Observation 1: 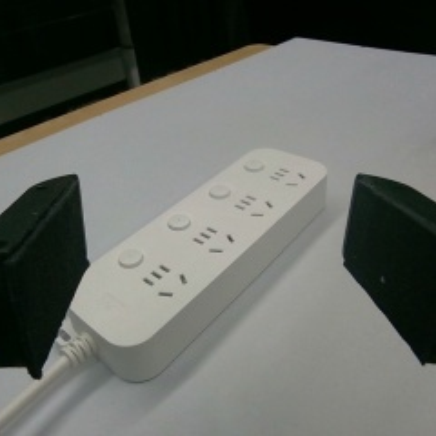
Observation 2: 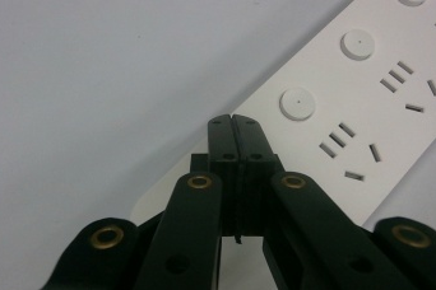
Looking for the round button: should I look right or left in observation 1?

Left.

